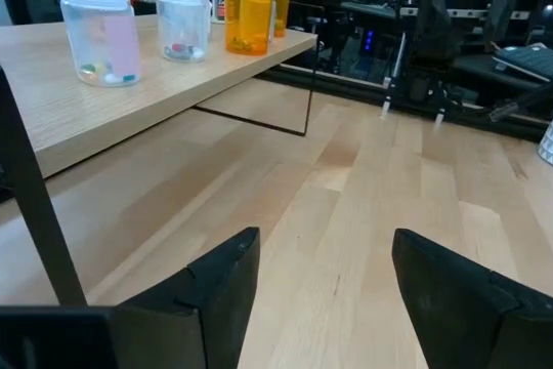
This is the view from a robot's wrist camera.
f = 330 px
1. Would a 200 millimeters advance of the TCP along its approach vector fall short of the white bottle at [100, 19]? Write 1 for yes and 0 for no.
0
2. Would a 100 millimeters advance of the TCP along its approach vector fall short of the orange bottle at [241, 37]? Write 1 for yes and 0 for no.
1
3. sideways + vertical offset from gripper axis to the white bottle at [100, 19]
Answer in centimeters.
left 11.6, then up 8.0
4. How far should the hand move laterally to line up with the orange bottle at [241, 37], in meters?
left 0.061
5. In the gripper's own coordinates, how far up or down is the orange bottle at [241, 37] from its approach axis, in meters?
up 0.081
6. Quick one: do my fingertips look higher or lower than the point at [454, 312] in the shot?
higher
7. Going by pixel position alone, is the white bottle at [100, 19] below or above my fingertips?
above
